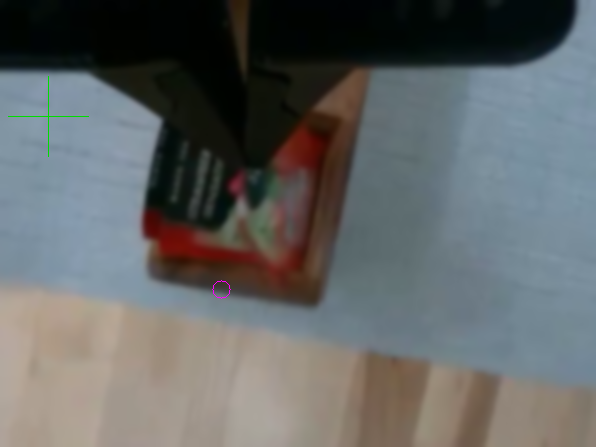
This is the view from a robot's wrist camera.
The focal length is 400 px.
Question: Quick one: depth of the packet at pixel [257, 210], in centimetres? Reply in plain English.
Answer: The distance between the lens and the packet at pixel [257, 210] is 17.7 centimetres.

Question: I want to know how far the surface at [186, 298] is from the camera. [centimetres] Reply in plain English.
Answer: The camera sees the surface at [186, 298] at a depth of 22.3 centimetres.

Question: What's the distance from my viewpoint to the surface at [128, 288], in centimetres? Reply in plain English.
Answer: Seen from the camera, the surface at [128, 288] lies at a depth of 22.0 centimetres.

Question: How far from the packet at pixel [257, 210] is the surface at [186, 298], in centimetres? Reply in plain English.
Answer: Going straight from the surface at [186, 298] to the packet at pixel [257, 210] covers 8.0 centimetres.

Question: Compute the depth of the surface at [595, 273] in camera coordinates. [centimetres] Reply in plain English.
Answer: From the viewpoint of this photo, the surface at [595, 273] is 24.4 centimetres away.

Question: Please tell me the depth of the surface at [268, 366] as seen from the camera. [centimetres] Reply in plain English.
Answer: Along the camera's viewing axis, the surface at [268, 366] is 23.0 centimetres out.

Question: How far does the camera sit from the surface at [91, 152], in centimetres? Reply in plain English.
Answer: The camera depth at the surface at [91, 152] is 21.3 centimetres.

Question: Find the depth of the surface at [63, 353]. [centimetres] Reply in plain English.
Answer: The camera is separated from the surface at [63, 353] by 21.9 centimetres.

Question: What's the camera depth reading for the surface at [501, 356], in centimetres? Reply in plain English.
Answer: The surface at [501, 356] sits 24.2 centimetres from the camera.

